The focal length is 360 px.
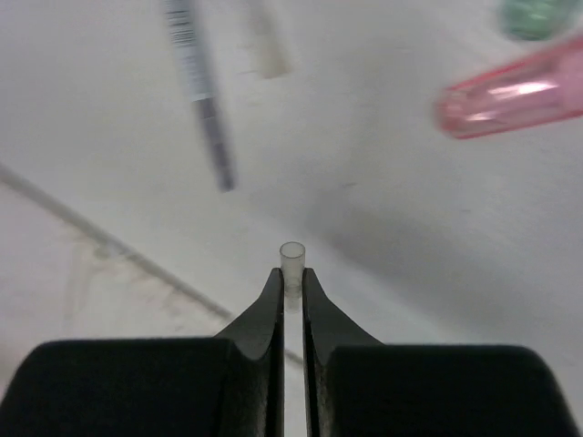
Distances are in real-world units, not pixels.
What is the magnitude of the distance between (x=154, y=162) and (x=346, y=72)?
9.9cm

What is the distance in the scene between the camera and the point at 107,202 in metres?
0.19

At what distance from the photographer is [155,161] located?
171mm

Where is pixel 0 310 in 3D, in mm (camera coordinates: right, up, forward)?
(-218, -63, 258)

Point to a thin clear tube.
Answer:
(291, 256)

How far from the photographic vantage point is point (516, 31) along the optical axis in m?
0.11

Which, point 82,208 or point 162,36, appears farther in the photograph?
point 82,208

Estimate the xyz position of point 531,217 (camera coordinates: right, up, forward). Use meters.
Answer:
(0.093, 0.003, 0.142)

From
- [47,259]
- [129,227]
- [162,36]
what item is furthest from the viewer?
[47,259]

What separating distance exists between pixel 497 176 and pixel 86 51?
17.8 cm

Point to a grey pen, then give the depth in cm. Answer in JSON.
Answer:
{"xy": [204, 100], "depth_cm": 15.1}

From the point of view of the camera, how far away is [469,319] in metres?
0.17

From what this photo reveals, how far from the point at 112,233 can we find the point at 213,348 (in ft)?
0.63

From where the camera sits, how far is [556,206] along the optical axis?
0.14m

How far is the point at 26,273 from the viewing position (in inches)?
9.09

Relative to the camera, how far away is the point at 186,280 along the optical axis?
20.5cm

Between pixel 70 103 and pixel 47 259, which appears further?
pixel 47 259

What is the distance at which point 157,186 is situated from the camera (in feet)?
0.58
